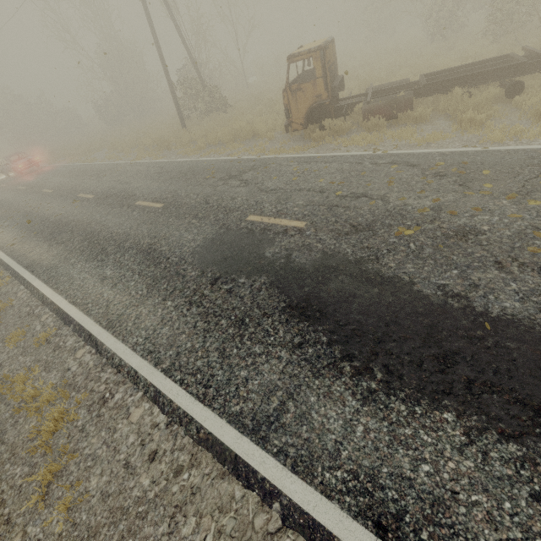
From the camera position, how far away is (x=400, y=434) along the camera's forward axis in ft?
8.17

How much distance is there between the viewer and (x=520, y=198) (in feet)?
14.1

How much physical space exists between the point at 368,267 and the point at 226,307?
89.9 inches

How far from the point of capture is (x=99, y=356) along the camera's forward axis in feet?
14.9

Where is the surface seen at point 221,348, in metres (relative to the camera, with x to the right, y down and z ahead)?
(-0.69, 1.09, 3.77)

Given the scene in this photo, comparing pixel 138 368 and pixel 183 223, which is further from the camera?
pixel 183 223

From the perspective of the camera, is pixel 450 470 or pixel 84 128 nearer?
pixel 450 470

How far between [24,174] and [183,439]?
91.0 ft

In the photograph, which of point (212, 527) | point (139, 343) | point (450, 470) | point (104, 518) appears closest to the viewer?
point (450, 470)

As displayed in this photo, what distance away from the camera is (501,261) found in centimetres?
349

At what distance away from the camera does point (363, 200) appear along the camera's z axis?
5.43 metres

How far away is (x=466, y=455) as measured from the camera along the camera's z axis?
226 centimetres

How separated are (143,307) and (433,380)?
4548 millimetres

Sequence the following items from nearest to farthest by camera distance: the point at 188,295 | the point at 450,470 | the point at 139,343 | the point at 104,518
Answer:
the point at 450,470 → the point at 104,518 → the point at 139,343 → the point at 188,295

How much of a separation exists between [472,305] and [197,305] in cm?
384

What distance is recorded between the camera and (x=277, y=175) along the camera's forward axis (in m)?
7.66

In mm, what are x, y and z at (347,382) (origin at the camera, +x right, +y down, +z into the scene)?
(844, 1223, 2953)

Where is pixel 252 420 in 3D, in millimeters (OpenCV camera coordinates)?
(-200, 1651, 2977)

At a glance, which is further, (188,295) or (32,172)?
(32,172)

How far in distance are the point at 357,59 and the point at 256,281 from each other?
21887mm

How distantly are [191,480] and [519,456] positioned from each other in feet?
9.82

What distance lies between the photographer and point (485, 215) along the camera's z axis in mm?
4203
